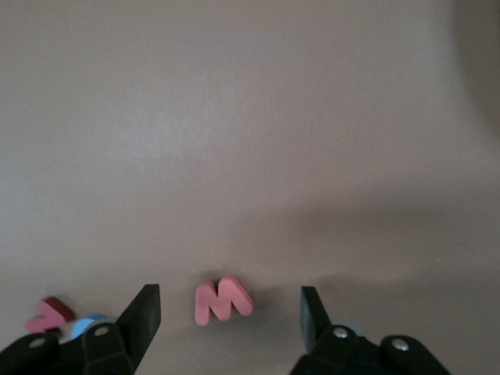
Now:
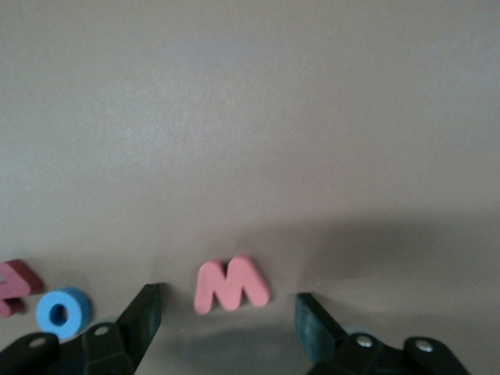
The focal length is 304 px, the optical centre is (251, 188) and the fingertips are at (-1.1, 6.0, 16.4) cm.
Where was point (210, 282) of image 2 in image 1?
[205, 300]
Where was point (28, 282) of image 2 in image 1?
[62, 314]
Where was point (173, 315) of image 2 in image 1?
[180, 327]
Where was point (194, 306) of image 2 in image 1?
[195, 320]
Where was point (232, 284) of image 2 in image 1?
[223, 300]
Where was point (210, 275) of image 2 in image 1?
[205, 294]
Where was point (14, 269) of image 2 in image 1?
[49, 305]
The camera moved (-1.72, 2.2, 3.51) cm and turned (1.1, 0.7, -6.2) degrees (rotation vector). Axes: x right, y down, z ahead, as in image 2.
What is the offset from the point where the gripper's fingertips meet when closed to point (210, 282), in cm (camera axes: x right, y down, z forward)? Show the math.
In image 1: (205, 300)
Lens distortion: small
With the camera's turn undone = (205, 300) rotated by (-1.1, -0.7, 6.2) degrees = (189, 301)
Parallax in x = 189 - 210 = -21 px
Pixels from centre = 189 - 251 = -62 px
Depth = (focal length × move right - pixels from centre × move ahead) / parallax = (304 × (-1.72) - (-62) × 3.51) / (-21) = (-522.88 - (-217.62)) / (-21) = -305.26 / (-21) = 14.5 cm
Right of the camera = (x - centre x) × depth / focal length = (210 - 251) × 14.5 / 304 = -2.0 cm
Down from the camera = (y - centre y) × depth / focal length = (282 - 188) × 14.5 / 304 = 4.5 cm
Offset = (right, down, depth) - fingertips = (-2.0, 4.5, 14.5) - (-1.1, 6.0, 16.4) = (-0.9, -1.5, -1.9) cm
Would the fingertips close on that exact spot? maybe
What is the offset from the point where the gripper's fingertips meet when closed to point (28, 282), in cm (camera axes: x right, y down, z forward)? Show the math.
In image 1: (62, 314)
Lens distortion: small
With the camera's turn undone = (62, 314) rotated by (-1.1, -0.7, 6.2) degrees = (42, 300)
Parallax in y = 300 - 282 = 18 px
Pixels from centre = 300 - 188 = 112 px
Depth = (focal length × move down - pixels from centre × move ahead) / parallax = (304 × 2.2 - 112 × 3.51) / 18 = (668.8 - 393.12) / 18 = 275.68 / 18 = 15.3 cm
Right of the camera ≈ -11.4 cm
Down from the camera ≈ 4.8 cm
Offset = (right, down, depth) - fingertips = (-11.4, 4.8, 15.3) - (-1.1, 6.0, 16.4) = (-10.3, -1.2, -1.1) cm
Would the fingertips close on that exact spot? no
